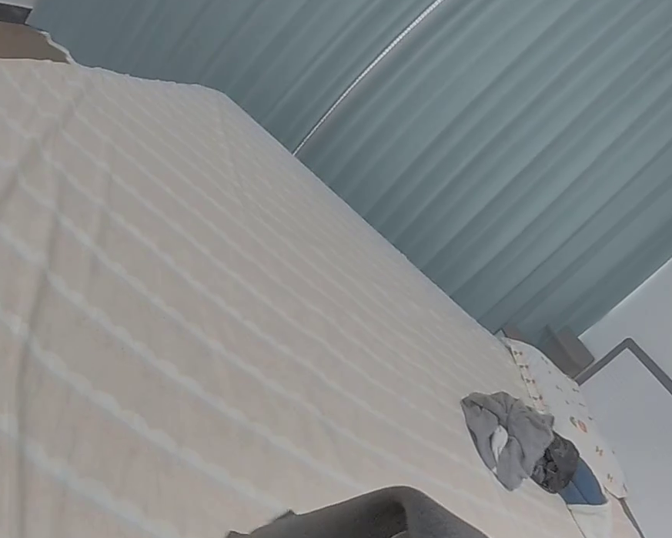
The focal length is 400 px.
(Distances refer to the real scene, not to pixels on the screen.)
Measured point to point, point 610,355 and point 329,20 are 194.4 cm apart.
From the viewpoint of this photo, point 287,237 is 85.1 cm away.
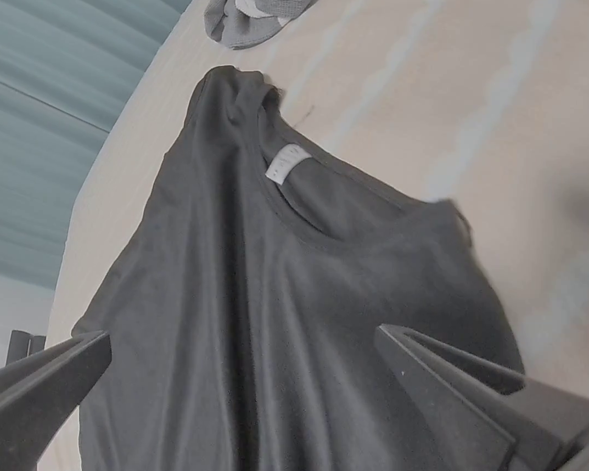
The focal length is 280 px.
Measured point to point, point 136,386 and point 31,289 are 255.0 cm apart.
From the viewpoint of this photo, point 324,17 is 22.6 cm away.
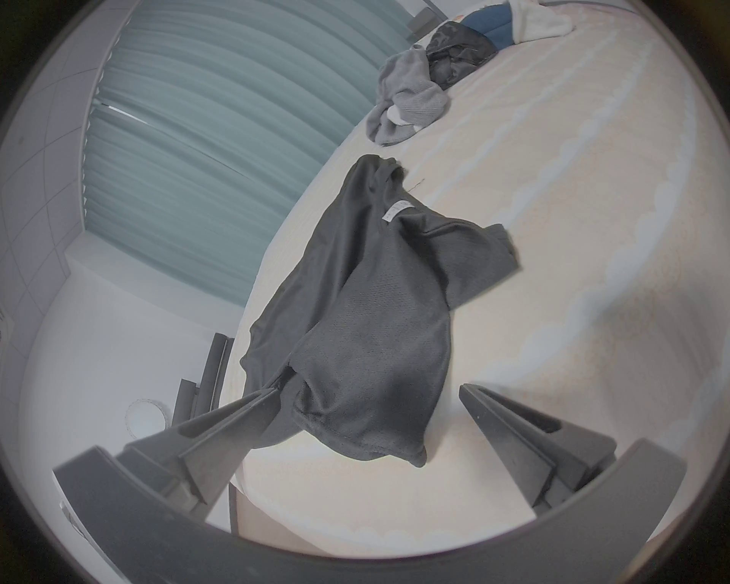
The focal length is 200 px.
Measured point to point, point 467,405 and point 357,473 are 10.1 cm apart.
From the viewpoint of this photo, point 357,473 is 11.4 cm away.
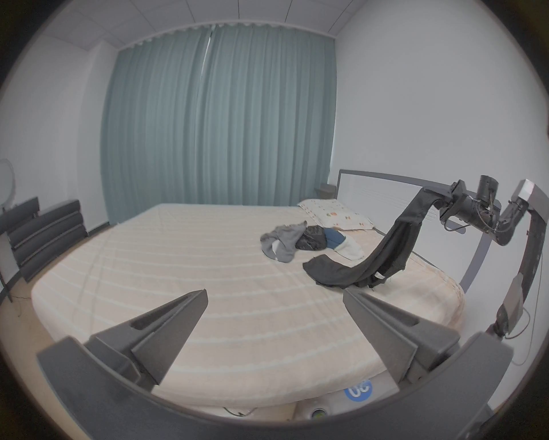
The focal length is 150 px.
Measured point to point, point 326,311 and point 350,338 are 11.0 cm apart.
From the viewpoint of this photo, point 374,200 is 104.2 cm away.
